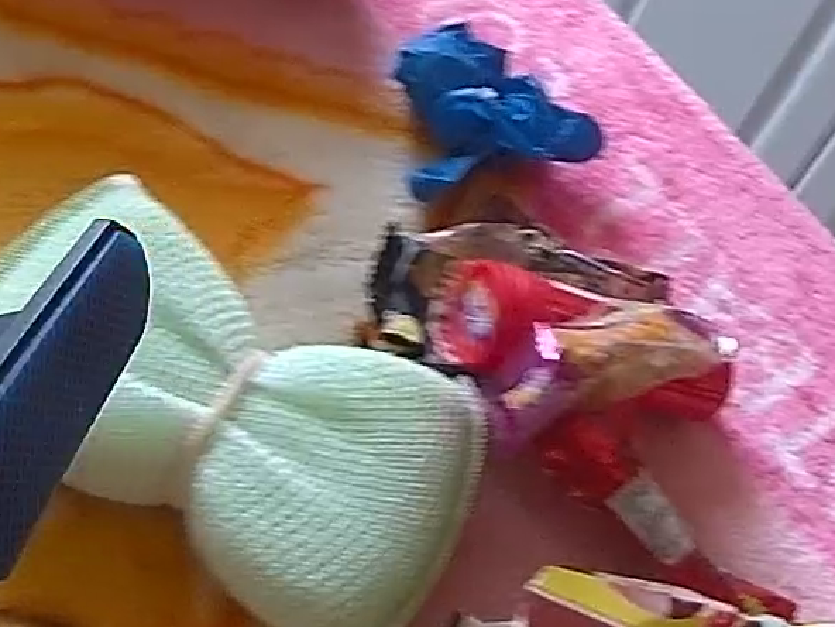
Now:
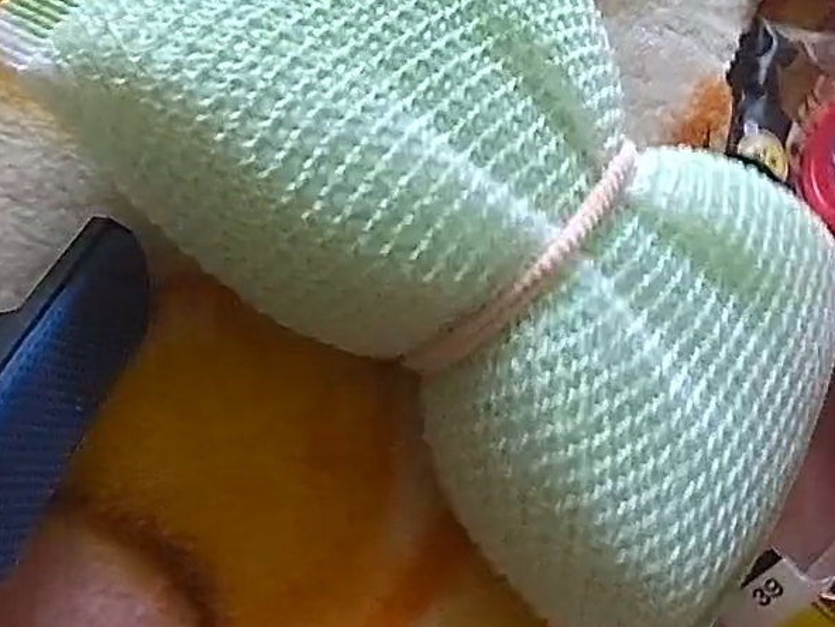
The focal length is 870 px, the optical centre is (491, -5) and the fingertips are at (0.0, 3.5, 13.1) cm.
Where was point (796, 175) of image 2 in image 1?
[428, 336]
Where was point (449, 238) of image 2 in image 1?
[146, 427]
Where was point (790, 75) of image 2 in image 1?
[423, 268]
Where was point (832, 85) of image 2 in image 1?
[457, 266]
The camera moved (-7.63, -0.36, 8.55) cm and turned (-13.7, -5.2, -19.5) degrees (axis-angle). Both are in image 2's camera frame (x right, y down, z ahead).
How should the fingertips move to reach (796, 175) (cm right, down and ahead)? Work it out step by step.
In image 1: (428, 336)
Lens distortion: too large to triangulate
Depth ≈ 16.3 cm
Right of the camera ≈ 6.1 cm
Down from the camera ≈ 3.6 cm
Offset = (right, down, depth) − fingertips = (6.1, 3.6, 16.3) − (0.0, 3.5, 13.1) = (6.1, 0.1, 3.2) cm
Would closing now pinch that exact spot? no
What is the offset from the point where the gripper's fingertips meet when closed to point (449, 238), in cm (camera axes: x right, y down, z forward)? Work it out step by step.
In image 1: (146, 427)
Lens distortion: too large to triangulate
Depth ≈ 10.1 cm
Right of the camera = (x − centre x) × depth ÷ focal length = (449 − 491) × 10.1 ÷ 870 = -0.5 cm
Down from the camera = (y − centre y) × depth ÷ focal length = (238 − (-5)) × 10.1 ÷ 870 = 2.8 cm
Offset = (right, down, depth) − fingertips = (-0.5, 2.8, 10.1) − (0.0, 3.5, 13.1) = (-0.5, -0.7, -3.0) cm
Would closing now pinch that exact spot? maybe
